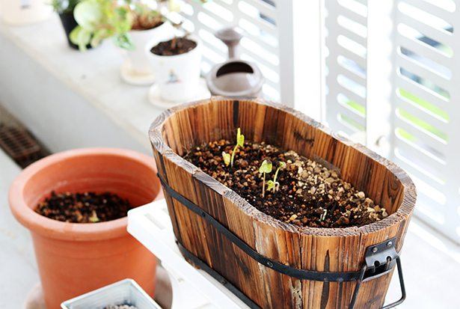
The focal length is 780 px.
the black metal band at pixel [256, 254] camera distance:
3.1 ft
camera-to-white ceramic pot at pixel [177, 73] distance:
5.1 ft
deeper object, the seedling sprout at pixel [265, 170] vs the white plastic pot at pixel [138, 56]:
the white plastic pot
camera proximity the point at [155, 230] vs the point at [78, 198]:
the point at [155, 230]
